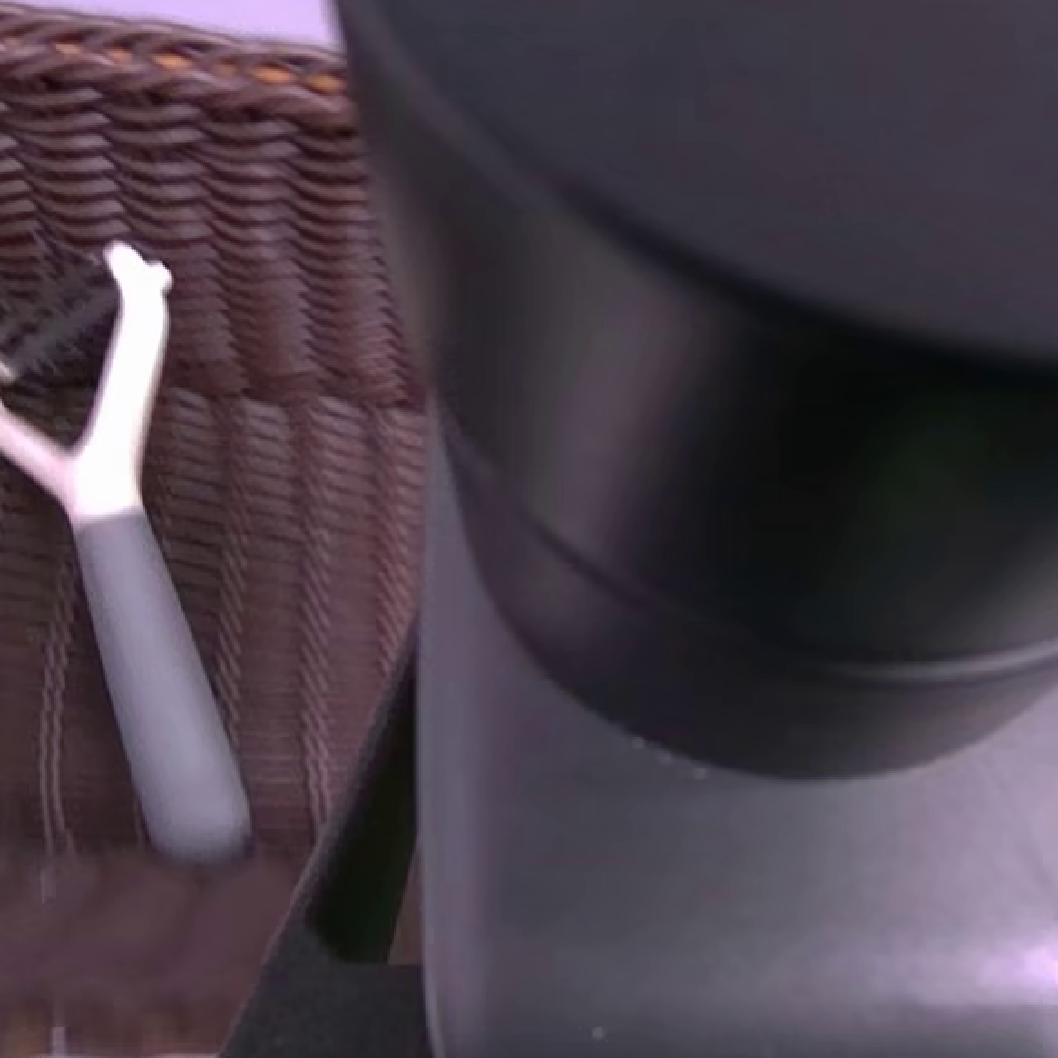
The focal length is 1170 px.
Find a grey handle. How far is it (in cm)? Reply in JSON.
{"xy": [164, 701], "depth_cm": 27.1}
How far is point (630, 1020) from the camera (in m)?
0.063
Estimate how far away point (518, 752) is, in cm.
6.5
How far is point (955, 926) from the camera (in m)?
0.064
